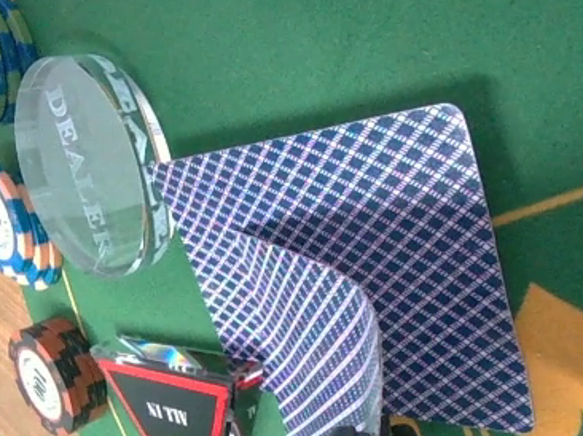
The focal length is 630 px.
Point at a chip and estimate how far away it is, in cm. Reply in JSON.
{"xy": [61, 382], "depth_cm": 19.9}
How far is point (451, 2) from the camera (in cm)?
9.8
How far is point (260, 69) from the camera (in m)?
0.127
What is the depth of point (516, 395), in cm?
11.1
